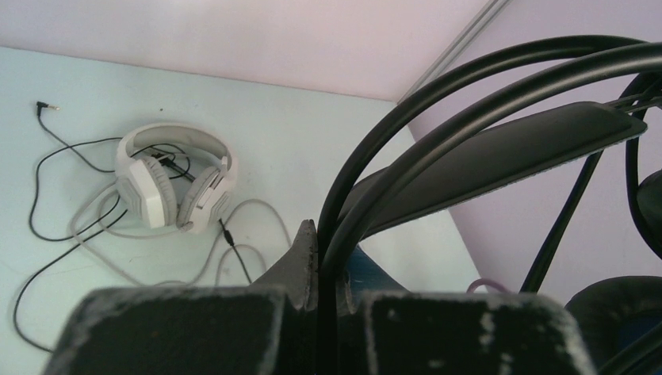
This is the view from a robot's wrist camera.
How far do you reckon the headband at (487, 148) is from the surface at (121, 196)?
20.9 inches
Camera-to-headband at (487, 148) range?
3.9 inches
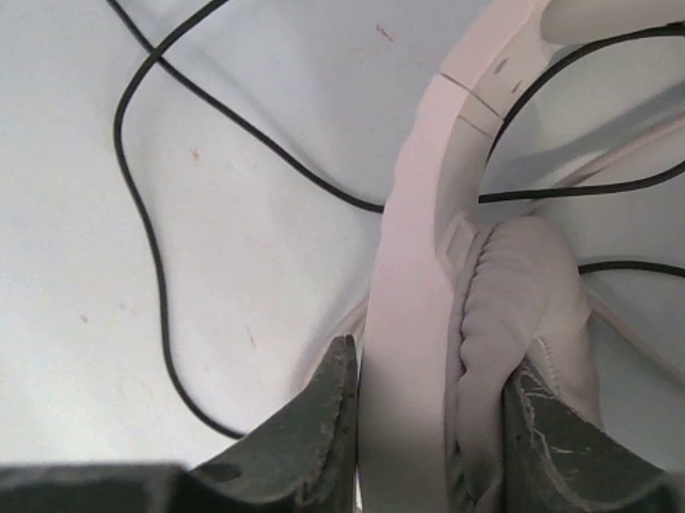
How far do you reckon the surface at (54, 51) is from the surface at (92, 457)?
6.4 inches
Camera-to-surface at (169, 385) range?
10.0 inches
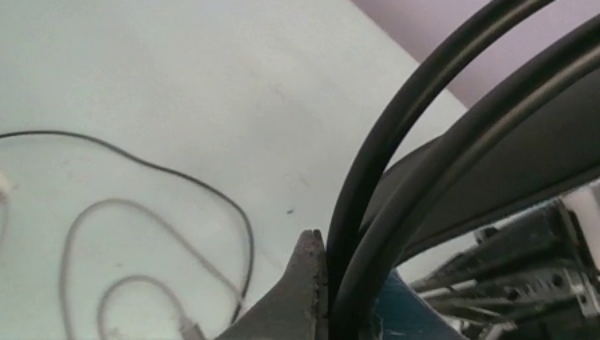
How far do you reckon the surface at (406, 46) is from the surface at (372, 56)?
4.3 inches
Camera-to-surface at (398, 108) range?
4.2 inches
